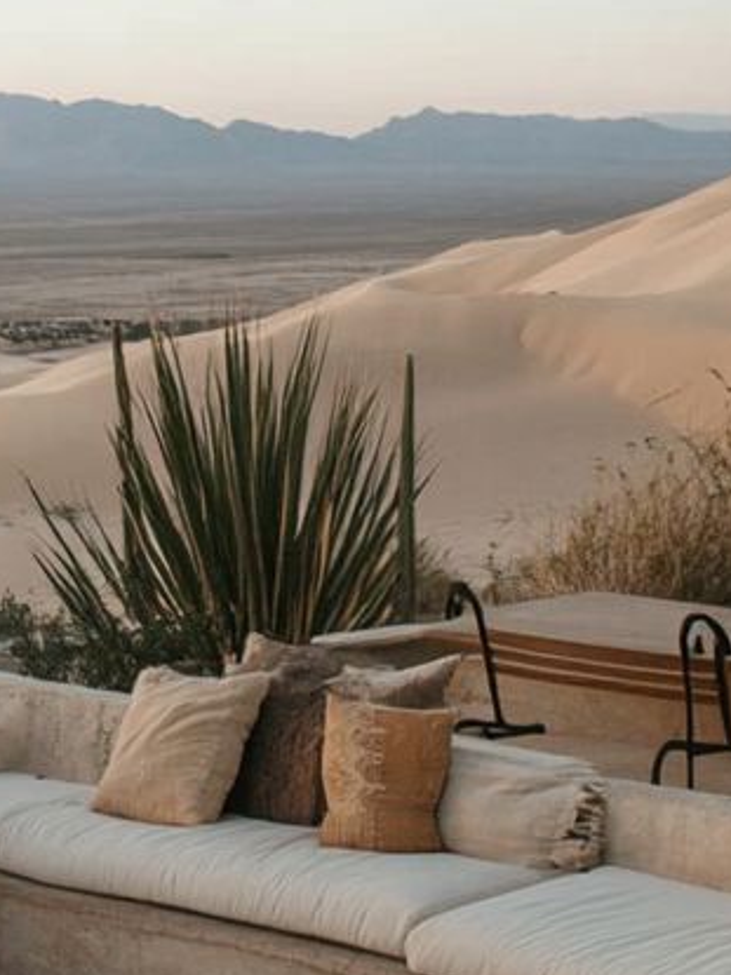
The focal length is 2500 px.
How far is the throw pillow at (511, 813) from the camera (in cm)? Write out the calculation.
Opposite edges: (438, 806), (605, 807)
Actual span ≈ 35.1 cm
Apparent span = sqrt((605 - 438)^2 + (807 - 806)^2) = 167 px
Distance = focal length * actual span / apparent span = 2500 * 35.1 / 167 = 525.4 cm
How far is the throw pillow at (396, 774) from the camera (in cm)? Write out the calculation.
Opposite edges: (387, 706), (387, 852)
Actual span ≈ 31.0 cm
Apparent span = 852 - 706 = 146 px
Distance = focal length * actual span / apparent span = 2500 * 31.0 / 146 = 530.8 cm
